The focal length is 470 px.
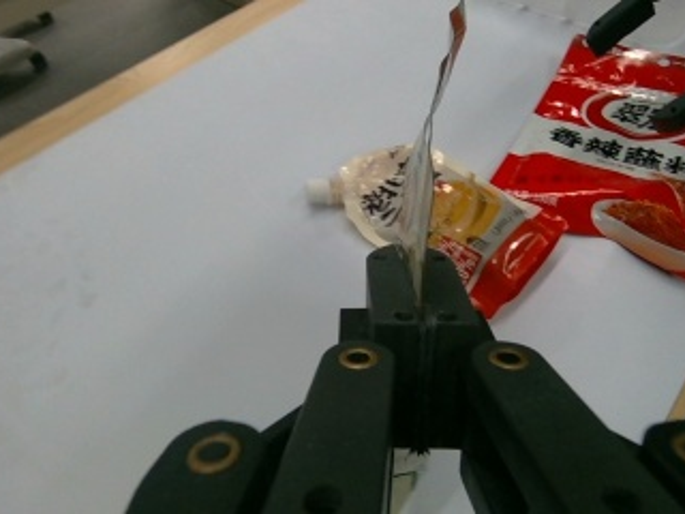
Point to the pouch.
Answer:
(429, 150)

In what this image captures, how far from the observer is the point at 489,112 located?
0.397 meters

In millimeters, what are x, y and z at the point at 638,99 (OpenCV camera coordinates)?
(247, -131, 376)

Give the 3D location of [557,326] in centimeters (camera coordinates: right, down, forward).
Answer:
(13.0, 4.2, 27.6)

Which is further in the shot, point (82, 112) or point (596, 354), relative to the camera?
point (82, 112)

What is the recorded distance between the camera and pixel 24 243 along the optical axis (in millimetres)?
360

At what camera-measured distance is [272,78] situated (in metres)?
0.458

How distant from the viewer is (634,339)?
266 mm

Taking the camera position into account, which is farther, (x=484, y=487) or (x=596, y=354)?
(x=596, y=354)

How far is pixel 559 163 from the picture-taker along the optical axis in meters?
0.328

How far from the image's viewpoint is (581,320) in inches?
10.90

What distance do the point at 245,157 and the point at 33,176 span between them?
7.24 inches

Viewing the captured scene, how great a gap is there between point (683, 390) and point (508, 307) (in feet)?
0.335

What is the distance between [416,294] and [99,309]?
288 mm

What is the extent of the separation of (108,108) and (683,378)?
1.771 ft

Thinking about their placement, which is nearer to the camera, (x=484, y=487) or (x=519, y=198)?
(x=484, y=487)

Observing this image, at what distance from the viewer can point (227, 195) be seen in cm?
36.9

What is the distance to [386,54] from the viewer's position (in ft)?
1.519
